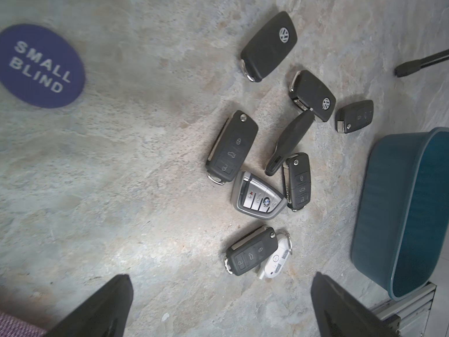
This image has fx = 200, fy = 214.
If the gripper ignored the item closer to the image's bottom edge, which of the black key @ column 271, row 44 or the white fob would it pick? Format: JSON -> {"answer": "the black key"}
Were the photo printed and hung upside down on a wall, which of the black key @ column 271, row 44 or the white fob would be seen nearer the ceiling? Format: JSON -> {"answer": "the white fob"}
